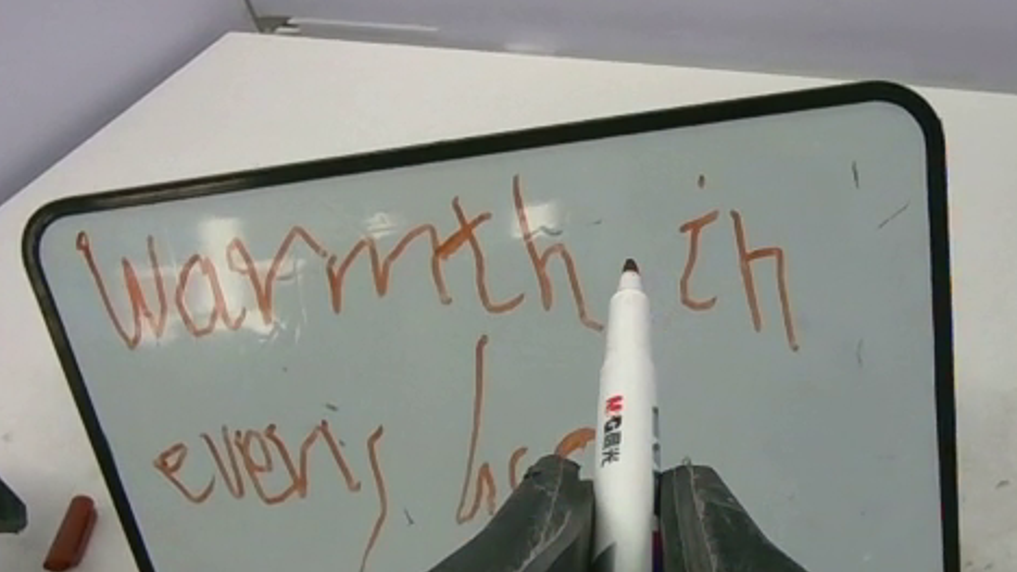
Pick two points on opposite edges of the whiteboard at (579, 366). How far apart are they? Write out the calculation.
Physical size ~ 29.7 cm
Opposite edges: (71, 387), (951, 351)
Size in pixels = sqrt((951 - 71)**2 + (387 - 351)**2) = 881 px
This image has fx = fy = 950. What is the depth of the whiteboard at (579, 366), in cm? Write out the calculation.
Depth = focal length * physical size / size in pixels = 950 * 29.7 / 881 = 32.0 cm
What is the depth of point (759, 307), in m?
0.298
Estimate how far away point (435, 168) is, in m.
0.291
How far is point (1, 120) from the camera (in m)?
0.743
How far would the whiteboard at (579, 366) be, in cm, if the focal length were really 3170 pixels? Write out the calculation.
Depth = focal length * physical size / size in pixels = 3170 * 29.7 / 881 = 106.9 cm
